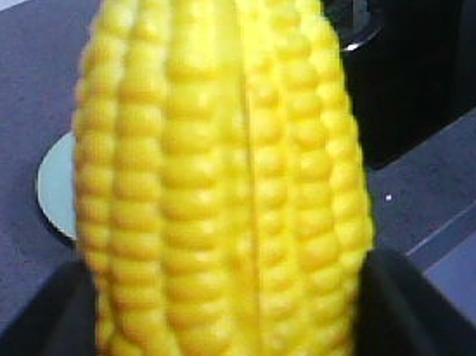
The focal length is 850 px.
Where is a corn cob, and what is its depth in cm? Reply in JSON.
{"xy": [224, 227], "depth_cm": 10.5}
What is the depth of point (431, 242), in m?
0.70
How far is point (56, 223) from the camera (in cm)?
70.2
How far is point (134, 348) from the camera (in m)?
0.11
